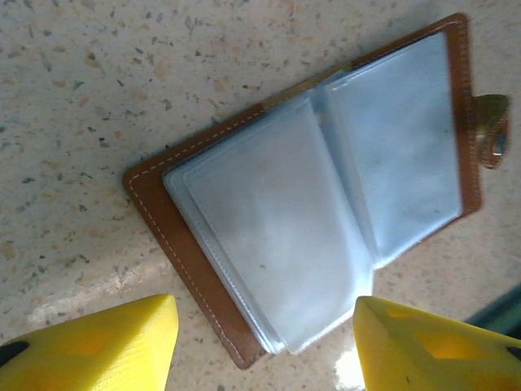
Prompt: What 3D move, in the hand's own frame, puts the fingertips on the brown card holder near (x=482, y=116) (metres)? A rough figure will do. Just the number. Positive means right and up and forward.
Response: (+0.10, +0.04, +0.08)

